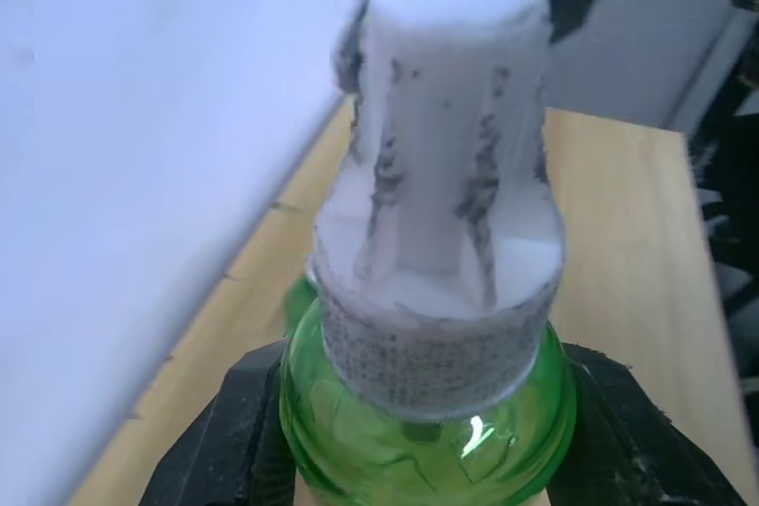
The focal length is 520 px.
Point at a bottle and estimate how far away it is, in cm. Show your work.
Location: (428, 401)
Endpoints: (315, 281), (558, 281)
Size in the image = 558 − 315 = 243 px
Real size ≈ 2.6 cm
Depth = focal length × real size ÷ size in the image = 520 × 2.6 ÷ 243 = 5.6 cm
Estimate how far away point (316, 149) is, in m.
0.431
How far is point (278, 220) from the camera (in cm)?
37.0
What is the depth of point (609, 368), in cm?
7.5
